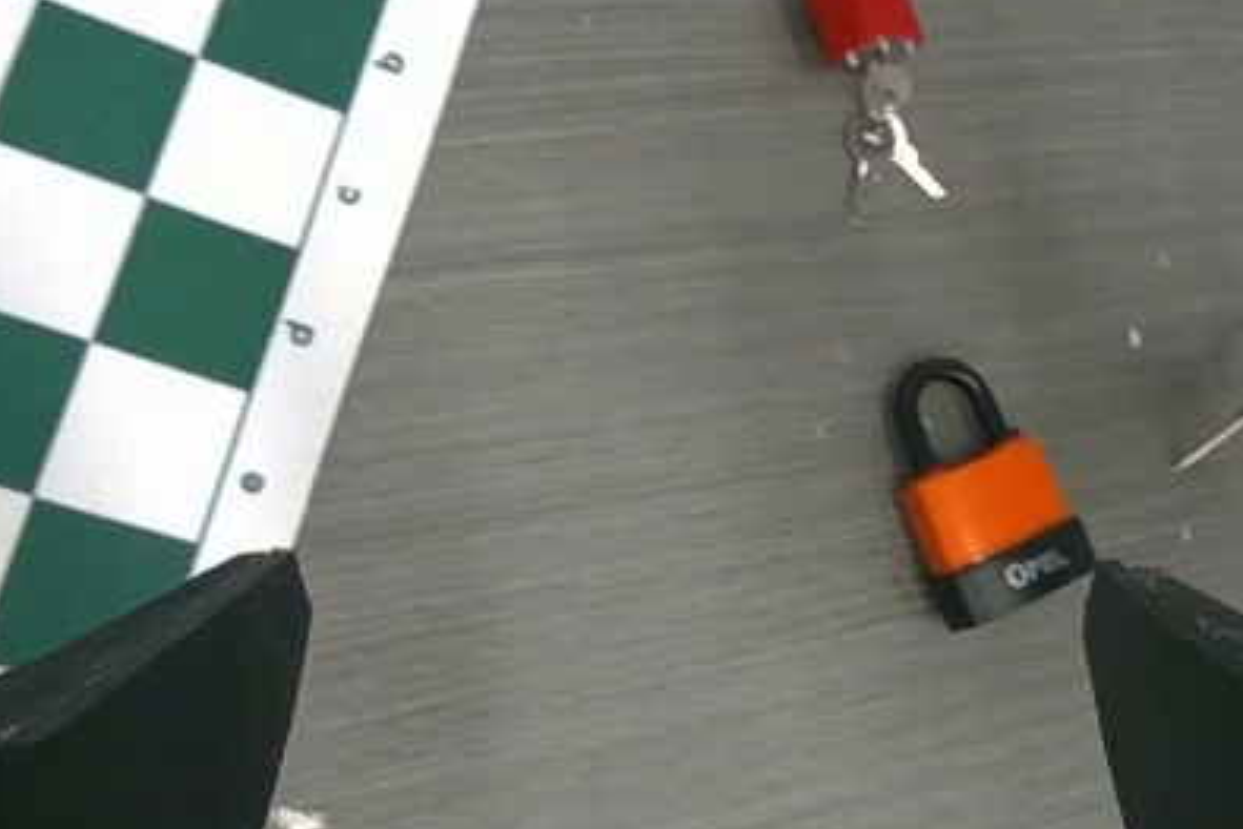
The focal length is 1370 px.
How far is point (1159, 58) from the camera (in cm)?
44.3
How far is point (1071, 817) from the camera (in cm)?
38.9
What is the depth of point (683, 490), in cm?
35.9
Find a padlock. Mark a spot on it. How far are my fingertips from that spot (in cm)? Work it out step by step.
Where the fingertips would meet: pixel (687, 584), depth ≈ 14.9 cm
Padlock: pixel (998, 537), depth ≈ 36.7 cm
Forward = object depth - fingertip depth = 36.7 - 14.9 = 21.8 cm
Right of the fingertips ≈ 7.9 cm
Down from the fingertips ≈ 1.4 cm
Total distance = sqrt(forward^2 + right^2 + down^2) = sqrt(21.8^2 + 7.9^2 + 1.4^2) = 23.2 cm
